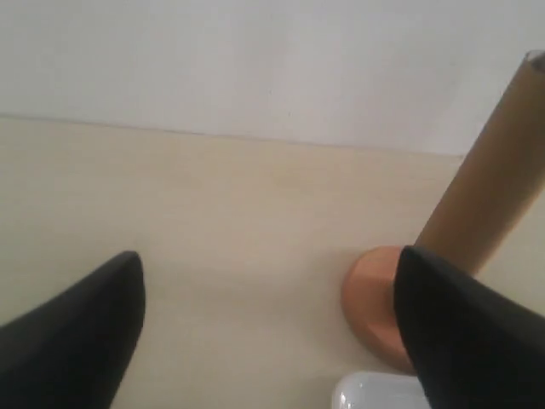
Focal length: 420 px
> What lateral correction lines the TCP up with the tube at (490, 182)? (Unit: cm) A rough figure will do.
15 cm to the right
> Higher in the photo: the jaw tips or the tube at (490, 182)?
The tube at (490, 182)
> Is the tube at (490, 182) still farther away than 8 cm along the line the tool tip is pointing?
Yes
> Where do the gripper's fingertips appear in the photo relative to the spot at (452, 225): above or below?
Below
